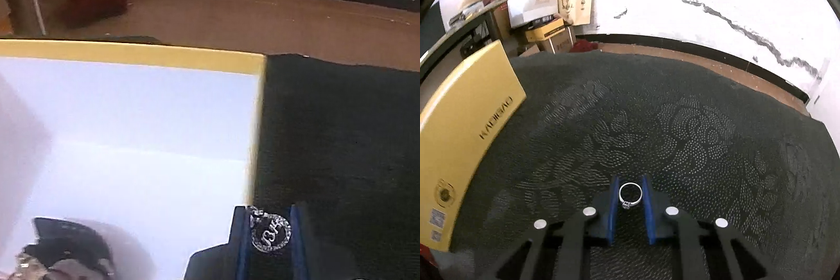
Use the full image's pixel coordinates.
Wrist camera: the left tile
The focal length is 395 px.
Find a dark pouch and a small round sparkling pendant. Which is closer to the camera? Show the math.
Dark pouch: at (73, 248), depth: about 22.2 cm
Small round sparkling pendant: at (271, 237), depth: about 12.6 cm
Comparison: 12.6 < 22.2
Closer to the camera: small round sparkling pendant
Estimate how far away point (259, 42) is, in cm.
126.9
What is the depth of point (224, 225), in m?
0.275
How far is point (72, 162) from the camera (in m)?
0.303
